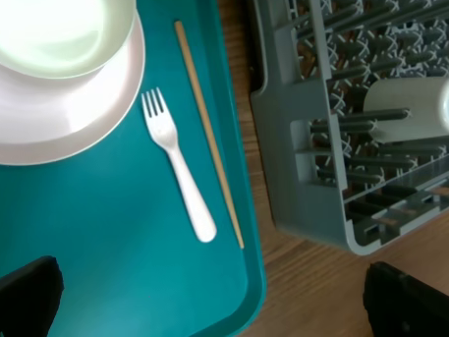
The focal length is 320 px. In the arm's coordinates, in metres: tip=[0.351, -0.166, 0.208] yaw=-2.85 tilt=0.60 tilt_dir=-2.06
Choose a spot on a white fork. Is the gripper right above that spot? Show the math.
White fork: pixel (161, 127)
Spot straight below the gripper: (109, 188)
Offset right in the picture ≈ 0.045 m
Offset up in the picture ≈ 0.055 m
Picture right, in the arm's axes = (cos(yaw), sin(yaw)) = (cos(-2.85), sin(-2.85)) = (-0.958, -0.287)
Picture up, in the arm's axes = (-sin(yaw), cos(yaw)) = (0.287, -0.958)
Move = offset right × picture right + offset up × picture up = 0.045 × (-0.958, -0.287) + 0.055 × (0.287, -0.958) = (-0.027, -0.066) m
Target = tip + move = (0.351, -0.166) + (-0.027, -0.066) = (0.324, -0.232) m
Length of the move = √((-0.027)² + (-0.066)²) = 0.071 m
Lined up (within 0.02 m)? 0.071 ≥ 0.02, so no
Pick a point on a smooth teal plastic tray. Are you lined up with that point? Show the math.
Smooth teal plastic tray: pixel (87, 209)
Spot straight below the gripper: (109, 188)
Offset right in the picture ≈ -0.018 m
Offset up in the picture ≈ -0.019 m
Picture right, in the arm's axes = (cos(yaw), sin(yaw)) = (cos(-2.85), sin(-2.85)) = (-0.958, -0.287)
Picture up, in the arm's axes = (-sin(yaw), cos(yaw)) = (0.287, -0.958)
Move = offset right × picture right + offset up × picture up = -0.018 × (-0.958, -0.287) + (-0.019) × (0.287, -0.958) = (0.012, 0.023) m
Target = tip + move = (0.351, -0.166) + (0.012, 0.023) = (0.363, -0.143) m
Length of the move = √(0.012² + 0.023²) = 0.026 m
Lined up (within 0.02 m)? 0.026 ≥ 0.02, so no
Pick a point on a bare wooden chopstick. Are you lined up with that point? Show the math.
Bare wooden chopstick: pixel (181, 33)
Spot straight below the gripper: (109, 188)
Offset right in the picture ≈ 0.063 m
Offset up in the picture ≈ 0.145 m
Picture right, in the arm's axes = (cos(yaw), sin(yaw)) = (cos(-2.85), sin(-2.85)) = (-0.958, -0.287)
Picture up, in the arm's axes = (-sin(yaw), cos(yaw)) = (0.287, -0.958)
Move = offset right × picture right + offset up × picture up = 0.063 × (-0.958, -0.287) + 0.145 × (0.287, -0.958) = (-0.019, -0.157) m
Target = tip + move = (0.351, -0.166) + (-0.019, -0.157) = (0.332, -0.323) m
Length of the move = √((-0.019)² + (-0.157)²) = 0.158 m
Lined up (within 0.02 m)? 0.158 ≥ 0.02, so no
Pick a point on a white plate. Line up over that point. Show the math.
White plate: pixel (4, 117)
Spot straight below the gripper: (109, 188)
Offset right in the picture ≈ -0.080 m
Offset up in the picture ≈ 0.058 m
Picture right, in the arm's axes = (cos(yaw), sin(yaw)) = (cos(-2.85), sin(-2.85)) = (-0.958, -0.287)
Picture up, in the arm's axes = (-sin(yaw), cos(yaw)) = (0.287, -0.958)
Move = offset right × picture right + offset up × picture up = -0.080 × (-0.958, -0.287) + 0.058 × (0.287, -0.958) = (0.093, -0.033) m
Target = tip + move = (0.351, -0.166) + (0.093, -0.033) = (0.444, -0.199) m
Length of the move = √(0.093² + (-0.033)²) = 0.099 m
Already lined up (within 0.02 m)? 0.099 ≥ 0.02, so no
